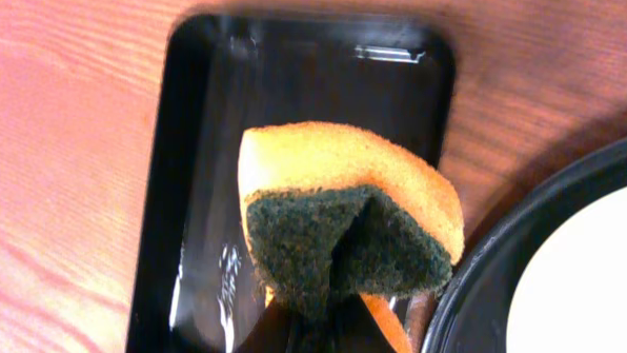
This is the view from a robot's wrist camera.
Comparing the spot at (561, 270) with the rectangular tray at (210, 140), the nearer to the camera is the spot at (561, 270).
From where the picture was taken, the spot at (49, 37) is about 31.8cm away.
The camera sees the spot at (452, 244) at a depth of 8.3cm.
